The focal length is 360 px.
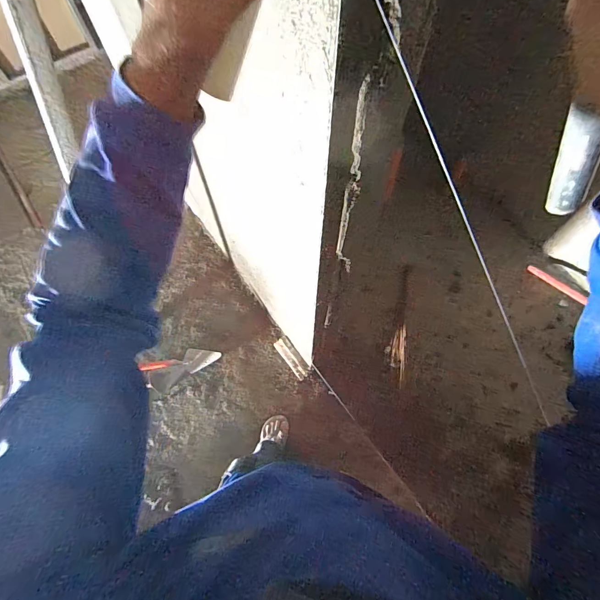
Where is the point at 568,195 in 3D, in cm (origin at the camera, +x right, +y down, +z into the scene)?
(21.0, -8.1, 28.4)

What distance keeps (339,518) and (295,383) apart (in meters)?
1.03

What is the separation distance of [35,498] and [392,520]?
1.406 ft

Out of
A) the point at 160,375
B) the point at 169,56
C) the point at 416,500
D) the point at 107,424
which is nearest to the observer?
the point at 169,56

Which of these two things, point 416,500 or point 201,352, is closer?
point 416,500

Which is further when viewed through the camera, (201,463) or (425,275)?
(425,275)

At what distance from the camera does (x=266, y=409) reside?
1473mm

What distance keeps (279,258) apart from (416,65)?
3.224 feet

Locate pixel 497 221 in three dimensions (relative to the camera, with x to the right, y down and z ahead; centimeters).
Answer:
(80.1, -31.6, 147.1)

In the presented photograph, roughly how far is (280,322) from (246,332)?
6.92 inches

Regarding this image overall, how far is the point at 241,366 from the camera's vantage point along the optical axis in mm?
1538

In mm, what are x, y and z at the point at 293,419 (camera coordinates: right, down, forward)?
(-28, 485, 1465)

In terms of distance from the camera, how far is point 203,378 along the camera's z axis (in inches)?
59.98

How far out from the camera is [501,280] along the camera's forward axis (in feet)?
4.91

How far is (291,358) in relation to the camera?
1.53 metres

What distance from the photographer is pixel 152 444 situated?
1410mm

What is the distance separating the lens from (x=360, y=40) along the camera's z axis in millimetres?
354

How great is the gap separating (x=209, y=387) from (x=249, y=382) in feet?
0.54

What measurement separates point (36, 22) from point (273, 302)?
103.2 cm

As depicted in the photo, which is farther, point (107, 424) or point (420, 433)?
point (420, 433)

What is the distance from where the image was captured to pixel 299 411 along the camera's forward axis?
1.47m

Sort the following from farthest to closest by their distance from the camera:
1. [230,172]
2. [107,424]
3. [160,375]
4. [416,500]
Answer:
1. [160,375]
2. [416,500]
3. [230,172]
4. [107,424]

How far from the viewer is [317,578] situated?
17.19 inches
